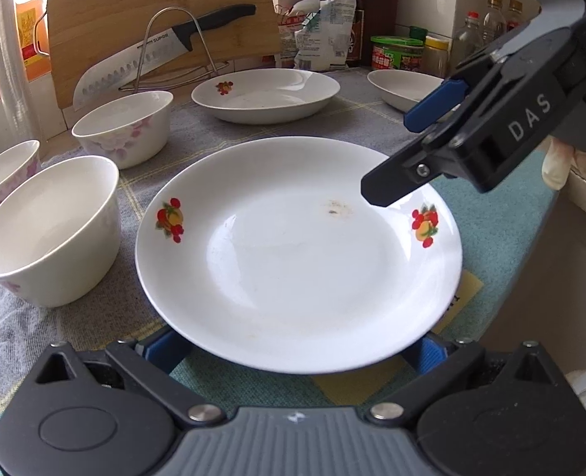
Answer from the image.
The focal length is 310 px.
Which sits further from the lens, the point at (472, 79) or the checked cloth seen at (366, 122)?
the checked cloth seen at (366, 122)
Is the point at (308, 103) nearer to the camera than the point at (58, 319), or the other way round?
the point at (58, 319)
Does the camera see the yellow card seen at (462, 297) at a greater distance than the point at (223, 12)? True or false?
false
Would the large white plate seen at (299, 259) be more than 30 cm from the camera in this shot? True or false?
false
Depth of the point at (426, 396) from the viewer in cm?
around 6 cm
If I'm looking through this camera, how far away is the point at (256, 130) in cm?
around 32 cm
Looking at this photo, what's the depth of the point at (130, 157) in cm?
around 25 cm
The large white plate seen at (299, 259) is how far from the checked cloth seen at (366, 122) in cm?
around 23 cm
